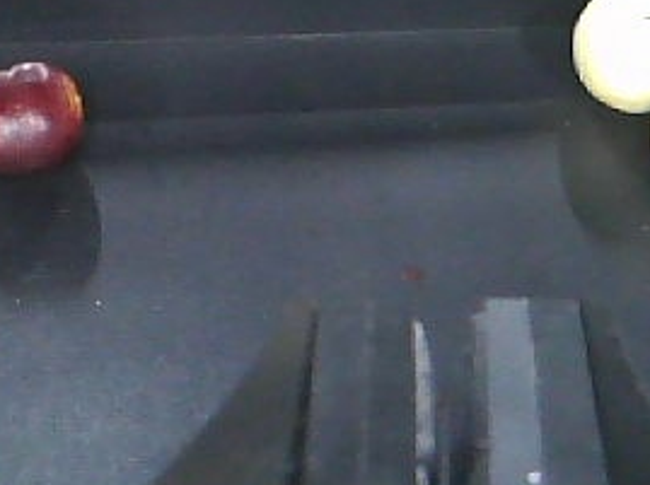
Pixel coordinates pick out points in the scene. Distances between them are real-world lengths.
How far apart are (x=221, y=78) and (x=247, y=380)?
660 millimetres

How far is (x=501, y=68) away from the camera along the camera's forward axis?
790 mm

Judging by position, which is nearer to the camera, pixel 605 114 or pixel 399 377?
pixel 399 377

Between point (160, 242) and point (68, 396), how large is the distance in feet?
0.34

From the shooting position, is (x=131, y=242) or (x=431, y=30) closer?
(x=131, y=242)

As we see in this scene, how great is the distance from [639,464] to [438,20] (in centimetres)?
72.8

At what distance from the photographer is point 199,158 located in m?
0.71

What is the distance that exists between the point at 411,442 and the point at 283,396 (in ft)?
0.04

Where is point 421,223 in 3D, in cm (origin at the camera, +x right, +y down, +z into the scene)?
(5.6, -1.1, 69.5)

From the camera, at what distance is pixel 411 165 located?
28.48 inches

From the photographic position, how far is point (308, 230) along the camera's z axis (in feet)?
2.24

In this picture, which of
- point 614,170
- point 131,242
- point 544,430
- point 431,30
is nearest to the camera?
point 544,430

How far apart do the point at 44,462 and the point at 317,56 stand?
12.53 inches

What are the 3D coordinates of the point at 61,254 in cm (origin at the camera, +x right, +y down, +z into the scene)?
(-13.8, 0.5, 65.7)

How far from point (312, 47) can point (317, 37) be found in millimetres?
12

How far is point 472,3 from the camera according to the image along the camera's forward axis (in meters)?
0.79

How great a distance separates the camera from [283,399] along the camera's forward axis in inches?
4.03

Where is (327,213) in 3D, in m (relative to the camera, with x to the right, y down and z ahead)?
(0.001, -0.017, 0.693)

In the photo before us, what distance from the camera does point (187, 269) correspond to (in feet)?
2.16

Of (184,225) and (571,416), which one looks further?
(184,225)

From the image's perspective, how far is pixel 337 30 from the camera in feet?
2.60

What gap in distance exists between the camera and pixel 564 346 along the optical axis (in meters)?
0.11

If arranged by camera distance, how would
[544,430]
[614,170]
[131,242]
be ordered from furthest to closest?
1. [614,170]
2. [131,242]
3. [544,430]
